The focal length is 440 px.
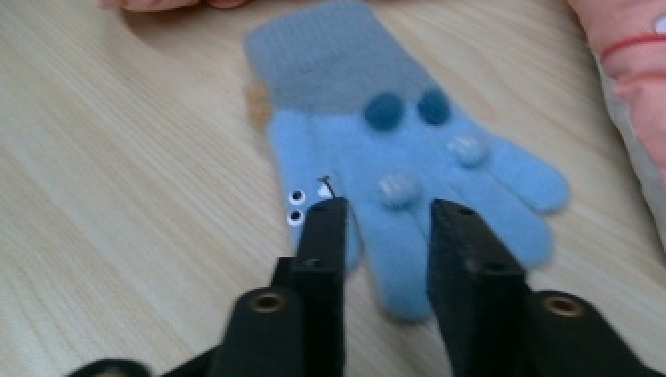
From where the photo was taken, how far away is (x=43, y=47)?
0.653 feet

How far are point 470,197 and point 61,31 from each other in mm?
195

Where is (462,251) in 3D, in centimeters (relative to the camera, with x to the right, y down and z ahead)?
(2.3, 1.1, 7.7)

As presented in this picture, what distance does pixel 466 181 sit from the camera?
147 mm

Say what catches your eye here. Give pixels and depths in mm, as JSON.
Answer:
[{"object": "blue glove", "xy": [402, 149], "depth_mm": 154}]

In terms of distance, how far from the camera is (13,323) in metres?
0.135

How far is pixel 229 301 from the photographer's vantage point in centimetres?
13.5

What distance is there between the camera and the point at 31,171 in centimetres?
16.4

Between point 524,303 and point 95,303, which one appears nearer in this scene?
point 524,303

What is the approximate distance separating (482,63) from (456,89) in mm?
19

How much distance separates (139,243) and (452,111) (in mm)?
120

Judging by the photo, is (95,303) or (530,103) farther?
(530,103)

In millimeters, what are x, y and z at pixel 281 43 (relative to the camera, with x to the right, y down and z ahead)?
(-20, -57, 173)

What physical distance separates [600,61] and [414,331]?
0.119 metres

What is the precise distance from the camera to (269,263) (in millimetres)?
141

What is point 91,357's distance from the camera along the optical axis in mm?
128

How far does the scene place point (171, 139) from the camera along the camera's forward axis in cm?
16.8

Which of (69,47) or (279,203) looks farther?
(69,47)
